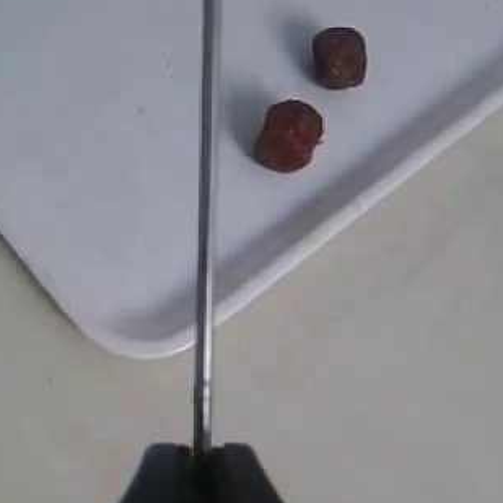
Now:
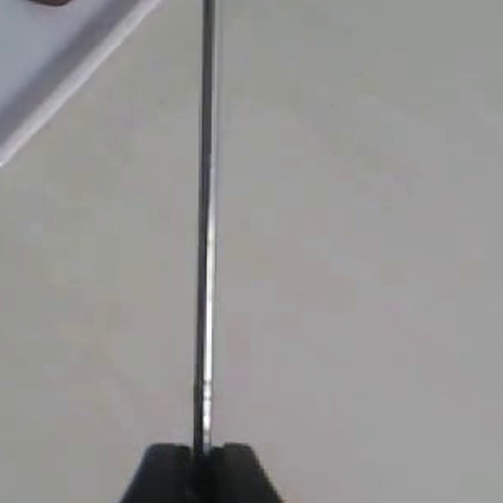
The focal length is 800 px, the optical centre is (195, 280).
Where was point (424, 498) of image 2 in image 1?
out of view
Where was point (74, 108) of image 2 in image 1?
[280, 290]
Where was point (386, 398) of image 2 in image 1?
out of view
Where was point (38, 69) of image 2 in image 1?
[250, 240]
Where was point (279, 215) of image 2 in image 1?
[492, 464]
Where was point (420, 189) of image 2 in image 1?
out of view
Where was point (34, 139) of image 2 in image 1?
[232, 318]
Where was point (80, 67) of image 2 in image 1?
[297, 249]
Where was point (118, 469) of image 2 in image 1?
out of view
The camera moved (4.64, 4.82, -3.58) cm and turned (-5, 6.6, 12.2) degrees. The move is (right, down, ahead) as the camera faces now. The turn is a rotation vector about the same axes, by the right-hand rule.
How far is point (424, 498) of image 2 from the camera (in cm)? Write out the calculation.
Same point in image 1: out of view, so can't triangulate
Depth ≈ 31.7 cm
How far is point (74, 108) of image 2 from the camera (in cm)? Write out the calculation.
Same point in image 1: (280, 290)
Lens distortion: small
With the camera's turn undone = (280, 290) rotated by (5, -6.6, -12.2) degrees = (181, 212)
Parallax in x = 181 - 74 = 107 px
Pixels from centre = 181 - 195 = -14 px
Depth = (focal length × move right - pixels from centre × move ahead) / parallax = (800 × 4.64 - (-14) × (-3.58)) / 107 = (3712 - 50.12) / 107 = 3661.88 / 107 = 34.2 cm
